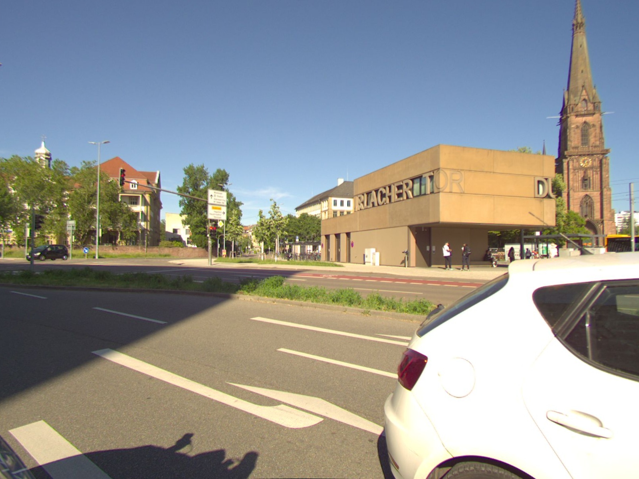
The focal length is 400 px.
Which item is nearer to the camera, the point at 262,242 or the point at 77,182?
the point at 262,242

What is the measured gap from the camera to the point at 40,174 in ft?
242

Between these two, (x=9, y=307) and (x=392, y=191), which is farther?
(x=392, y=191)

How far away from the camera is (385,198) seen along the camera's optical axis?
30.8 meters

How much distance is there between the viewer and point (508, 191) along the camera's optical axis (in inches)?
1034

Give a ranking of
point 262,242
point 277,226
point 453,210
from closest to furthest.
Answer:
point 453,210, point 277,226, point 262,242

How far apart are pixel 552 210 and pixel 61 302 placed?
28391 millimetres

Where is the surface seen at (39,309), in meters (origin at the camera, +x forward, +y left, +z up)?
(9.03, 6.52, -1.58)

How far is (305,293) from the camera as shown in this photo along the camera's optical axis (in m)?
10.8

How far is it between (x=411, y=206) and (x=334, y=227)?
47.7 feet

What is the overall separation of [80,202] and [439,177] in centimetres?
7059

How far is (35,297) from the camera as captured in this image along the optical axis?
11.1 metres

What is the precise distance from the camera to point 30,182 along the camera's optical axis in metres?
73.6

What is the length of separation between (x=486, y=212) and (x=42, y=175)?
80.2 m

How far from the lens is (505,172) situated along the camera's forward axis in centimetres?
2614

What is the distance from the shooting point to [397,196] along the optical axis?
2977 cm

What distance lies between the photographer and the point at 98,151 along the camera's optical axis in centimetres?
4186

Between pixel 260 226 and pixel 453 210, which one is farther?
pixel 260 226

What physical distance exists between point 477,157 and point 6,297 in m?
24.7

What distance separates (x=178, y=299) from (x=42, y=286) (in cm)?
629

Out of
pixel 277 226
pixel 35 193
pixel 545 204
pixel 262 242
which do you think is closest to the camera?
pixel 545 204

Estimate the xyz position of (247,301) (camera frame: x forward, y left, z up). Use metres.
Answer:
(10.05, 1.83, -1.54)

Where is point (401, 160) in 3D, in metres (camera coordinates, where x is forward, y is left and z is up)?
(28.67, -5.88, 5.47)
